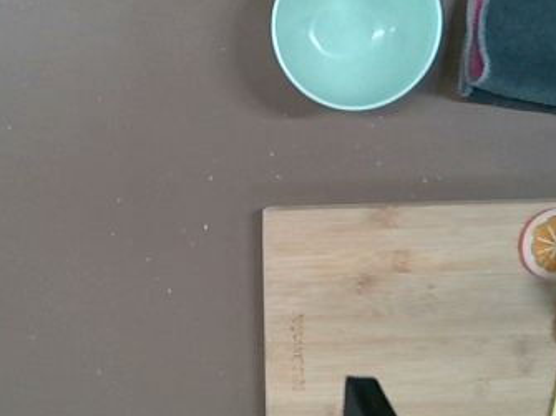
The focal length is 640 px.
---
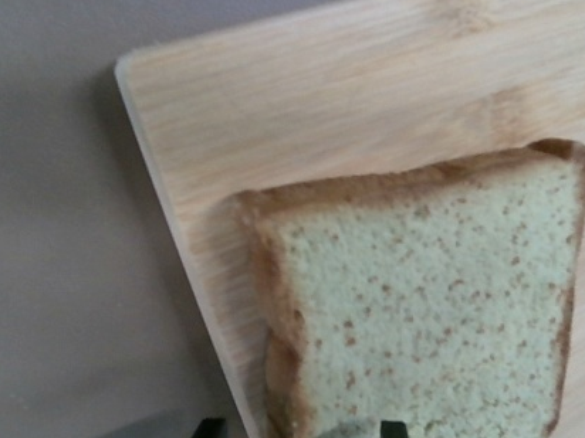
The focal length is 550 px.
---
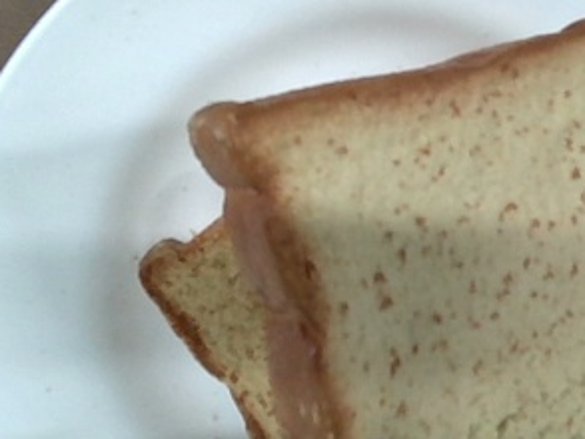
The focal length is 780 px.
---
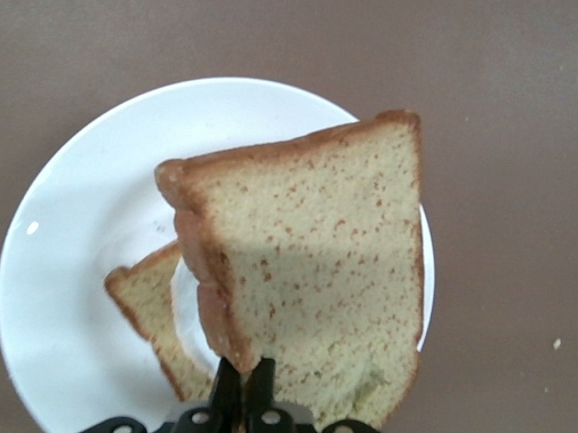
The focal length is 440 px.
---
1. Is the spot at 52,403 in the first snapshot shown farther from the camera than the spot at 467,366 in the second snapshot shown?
Yes.
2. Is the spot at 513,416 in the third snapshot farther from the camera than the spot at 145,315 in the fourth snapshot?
No.
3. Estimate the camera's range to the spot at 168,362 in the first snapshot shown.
~55.5 cm.
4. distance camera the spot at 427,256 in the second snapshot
~15.4 cm.
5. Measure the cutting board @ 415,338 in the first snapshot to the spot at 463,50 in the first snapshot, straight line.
~23.6 cm.
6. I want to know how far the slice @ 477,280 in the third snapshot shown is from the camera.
~15.6 cm.
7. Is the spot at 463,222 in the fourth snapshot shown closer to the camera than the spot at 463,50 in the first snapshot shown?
Yes.
